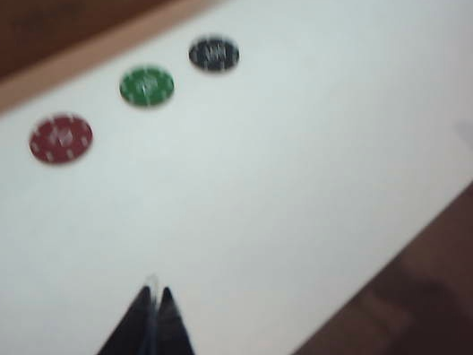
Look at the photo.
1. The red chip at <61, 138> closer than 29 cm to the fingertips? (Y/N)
Y.
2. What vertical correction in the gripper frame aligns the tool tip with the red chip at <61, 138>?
4.5 cm down.
